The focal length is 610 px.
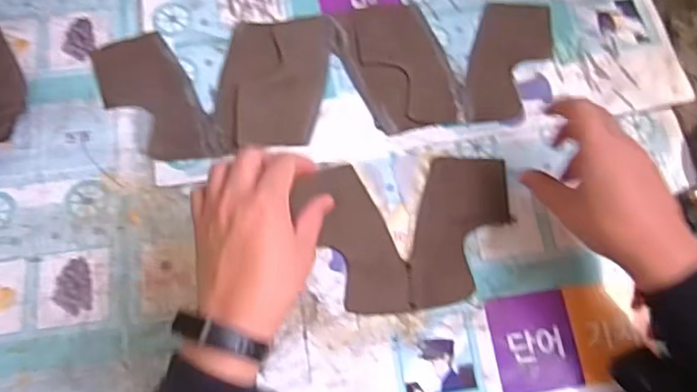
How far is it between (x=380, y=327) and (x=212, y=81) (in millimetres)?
290

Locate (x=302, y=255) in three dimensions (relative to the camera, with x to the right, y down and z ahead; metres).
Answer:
(-0.032, 0.044, 0.444)

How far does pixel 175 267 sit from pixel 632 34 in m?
0.50

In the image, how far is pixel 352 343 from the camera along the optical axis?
51.3 centimetres

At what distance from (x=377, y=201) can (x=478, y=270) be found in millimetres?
110

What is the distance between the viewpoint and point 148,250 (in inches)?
21.70

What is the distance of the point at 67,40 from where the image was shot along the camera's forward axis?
64.0 cm

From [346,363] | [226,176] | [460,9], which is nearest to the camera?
[226,176]

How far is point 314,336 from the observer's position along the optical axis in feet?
1.69

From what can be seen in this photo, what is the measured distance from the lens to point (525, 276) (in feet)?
1.73

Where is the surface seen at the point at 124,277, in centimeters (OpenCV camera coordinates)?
(-19.2, 7.2, 54.3)

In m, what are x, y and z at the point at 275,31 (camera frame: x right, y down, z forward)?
(-0.071, -0.165, 0.635)

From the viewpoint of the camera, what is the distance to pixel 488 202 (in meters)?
0.55

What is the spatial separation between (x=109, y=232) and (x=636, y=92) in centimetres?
51.3

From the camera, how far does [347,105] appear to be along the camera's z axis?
601 millimetres

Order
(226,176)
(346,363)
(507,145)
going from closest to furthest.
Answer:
1. (226,176)
2. (346,363)
3. (507,145)

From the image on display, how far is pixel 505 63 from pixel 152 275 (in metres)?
0.39

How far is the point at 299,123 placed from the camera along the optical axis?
59.0cm

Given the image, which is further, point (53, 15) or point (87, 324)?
point (53, 15)

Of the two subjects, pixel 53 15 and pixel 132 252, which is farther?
pixel 53 15

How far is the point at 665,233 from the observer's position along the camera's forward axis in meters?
0.41

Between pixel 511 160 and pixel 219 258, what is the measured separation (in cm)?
29.7

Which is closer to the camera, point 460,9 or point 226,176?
point 226,176
